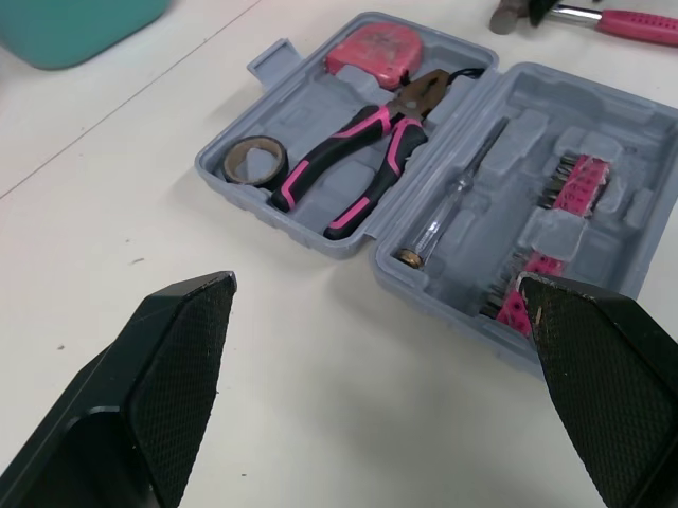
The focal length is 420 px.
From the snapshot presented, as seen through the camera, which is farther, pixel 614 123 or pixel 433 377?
pixel 614 123

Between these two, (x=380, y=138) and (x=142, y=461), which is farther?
(x=380, y=138)

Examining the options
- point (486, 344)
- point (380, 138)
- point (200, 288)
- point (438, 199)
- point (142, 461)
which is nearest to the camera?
point (142, 461)

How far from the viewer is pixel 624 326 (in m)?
0.067

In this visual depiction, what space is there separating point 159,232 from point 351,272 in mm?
123

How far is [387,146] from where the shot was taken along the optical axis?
0.864 feet

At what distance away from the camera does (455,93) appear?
0.280 meters

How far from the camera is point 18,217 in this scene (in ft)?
0.908

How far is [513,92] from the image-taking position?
279 millimetres

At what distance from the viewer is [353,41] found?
31.0cm

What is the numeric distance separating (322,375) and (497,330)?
85mm

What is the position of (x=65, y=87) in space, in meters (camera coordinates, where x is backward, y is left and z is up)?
(-0.349, 0.235, 0.140)

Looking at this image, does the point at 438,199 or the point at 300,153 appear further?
the point at 300,153

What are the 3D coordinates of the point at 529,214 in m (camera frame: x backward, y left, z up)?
(-0.230, -0.104, 0.021)

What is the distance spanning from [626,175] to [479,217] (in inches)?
3.65

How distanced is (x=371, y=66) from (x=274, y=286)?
6.86 inches

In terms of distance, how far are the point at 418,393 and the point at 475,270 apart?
6.9 cm

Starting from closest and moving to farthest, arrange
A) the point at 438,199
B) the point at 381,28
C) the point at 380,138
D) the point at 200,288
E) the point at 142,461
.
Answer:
the point at 142,461 < the point at 200,288 < the point at 438,199 < the point at 380,138 < the point at 381,28

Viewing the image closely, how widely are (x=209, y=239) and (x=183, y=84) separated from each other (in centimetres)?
16.3

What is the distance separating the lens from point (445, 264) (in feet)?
0.720

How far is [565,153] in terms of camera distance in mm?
249

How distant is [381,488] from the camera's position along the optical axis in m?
0.176

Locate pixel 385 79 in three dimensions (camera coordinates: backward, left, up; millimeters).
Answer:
(-291, -31, 121)
